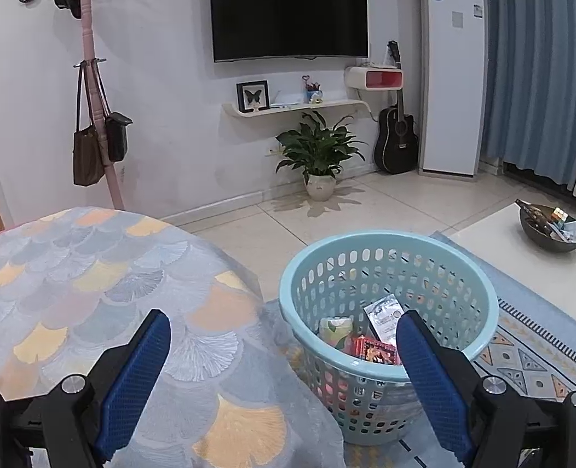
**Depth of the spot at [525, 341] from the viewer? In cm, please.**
The camera is separated from the spot at [525, 341] by 56 cm.

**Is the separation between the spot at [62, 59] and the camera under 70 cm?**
No.

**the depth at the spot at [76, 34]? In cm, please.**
The spot at [76, 34] lies at roughly 117 cm from the camera.

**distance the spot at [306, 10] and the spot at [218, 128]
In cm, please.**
Going straight from the spot at [306, 10] to the spot at [218, 128] covers 88 cm.

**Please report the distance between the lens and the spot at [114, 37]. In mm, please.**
Looking through the camera, the spot at [114, 37] is about 1287 mm away.

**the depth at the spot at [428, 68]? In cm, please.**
The spot at [428, 68] lies at roughly 206 cm from the camera.

